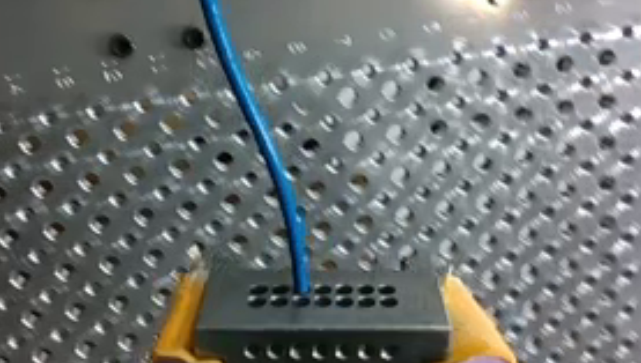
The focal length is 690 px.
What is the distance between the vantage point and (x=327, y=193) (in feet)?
1.064

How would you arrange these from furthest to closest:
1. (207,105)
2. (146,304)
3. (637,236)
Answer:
(637,236)
(146,304)
(207,105)

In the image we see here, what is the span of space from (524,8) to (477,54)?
28 millimetres

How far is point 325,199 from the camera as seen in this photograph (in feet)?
1.066

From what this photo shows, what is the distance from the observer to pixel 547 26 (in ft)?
1.038

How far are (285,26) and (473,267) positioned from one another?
14.8cm

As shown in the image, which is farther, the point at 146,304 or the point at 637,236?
the point at 637,236

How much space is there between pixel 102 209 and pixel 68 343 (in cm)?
6.9

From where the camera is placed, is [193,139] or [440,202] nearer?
[193,139]

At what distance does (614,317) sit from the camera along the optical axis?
36.2 centimetres

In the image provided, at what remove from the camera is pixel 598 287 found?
35.6 centimetres

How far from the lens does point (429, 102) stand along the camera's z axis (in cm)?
31.9

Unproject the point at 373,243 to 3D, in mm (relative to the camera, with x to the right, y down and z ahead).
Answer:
(26, 30, 334)

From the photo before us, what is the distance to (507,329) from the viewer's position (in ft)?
1.166

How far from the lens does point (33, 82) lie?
0.295 m

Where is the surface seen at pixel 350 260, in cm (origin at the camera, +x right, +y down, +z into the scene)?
(1.5, 3.8, 33.5)

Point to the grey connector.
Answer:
(322,320)

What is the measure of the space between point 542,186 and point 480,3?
3.64 inches
